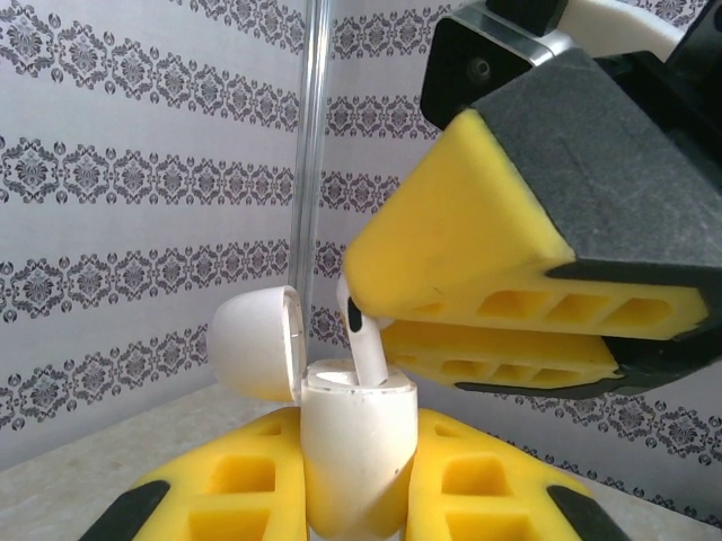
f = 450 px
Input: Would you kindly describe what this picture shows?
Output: Yellow gripper fingers hold an open white case while another yellow-tipped gripper holds a white earbud at its opening, in front of walls with a dark ornamental pattern.
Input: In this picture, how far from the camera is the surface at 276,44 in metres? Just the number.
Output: 0.758
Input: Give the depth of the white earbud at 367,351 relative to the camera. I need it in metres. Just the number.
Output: 0.083
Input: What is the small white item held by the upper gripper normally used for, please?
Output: Listening to audio
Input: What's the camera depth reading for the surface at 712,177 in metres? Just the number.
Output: 0.082
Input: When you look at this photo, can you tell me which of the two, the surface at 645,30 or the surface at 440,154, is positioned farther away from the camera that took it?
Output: surface at 645,30
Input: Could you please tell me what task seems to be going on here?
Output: Handling an earbud at its charging case
